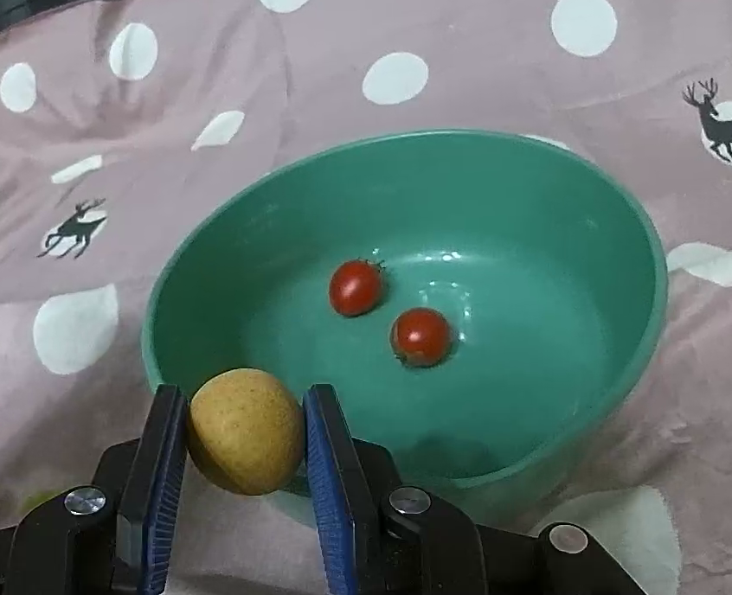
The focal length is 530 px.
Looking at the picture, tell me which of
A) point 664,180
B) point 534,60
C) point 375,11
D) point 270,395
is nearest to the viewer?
point 270,395

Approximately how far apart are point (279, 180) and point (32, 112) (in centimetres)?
52.7

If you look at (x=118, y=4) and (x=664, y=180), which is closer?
(x=664, y=180)

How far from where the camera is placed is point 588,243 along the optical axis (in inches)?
9.20

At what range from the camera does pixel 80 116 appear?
57.9cm

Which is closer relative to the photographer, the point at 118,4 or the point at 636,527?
the point at 636,527

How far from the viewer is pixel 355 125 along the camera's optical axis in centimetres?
47.3

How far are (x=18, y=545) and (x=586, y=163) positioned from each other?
0.241 metres

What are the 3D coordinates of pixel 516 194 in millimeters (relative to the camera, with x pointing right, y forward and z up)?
(79, 265, 51)

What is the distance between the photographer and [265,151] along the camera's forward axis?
473mm

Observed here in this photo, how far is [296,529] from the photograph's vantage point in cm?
20.2

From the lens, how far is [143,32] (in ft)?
1.771

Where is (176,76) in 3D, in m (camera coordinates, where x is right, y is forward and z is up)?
(-0.214, 0.559, 0.261)

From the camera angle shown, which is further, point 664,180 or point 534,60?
point 534,60

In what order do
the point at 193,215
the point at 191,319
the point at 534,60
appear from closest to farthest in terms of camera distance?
the point at 191,319, the point at 193,215, the point at 534,60

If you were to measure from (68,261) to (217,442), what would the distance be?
1.242 feet

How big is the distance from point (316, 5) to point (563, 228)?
42.2 centimetres

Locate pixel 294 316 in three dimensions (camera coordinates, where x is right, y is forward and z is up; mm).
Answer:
(-39, 289, -11)

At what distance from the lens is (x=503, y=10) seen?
470 mm

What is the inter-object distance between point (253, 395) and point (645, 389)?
0.623ft

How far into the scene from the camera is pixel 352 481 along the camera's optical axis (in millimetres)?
89

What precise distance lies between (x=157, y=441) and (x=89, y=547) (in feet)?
0.094

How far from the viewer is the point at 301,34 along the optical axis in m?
0.532
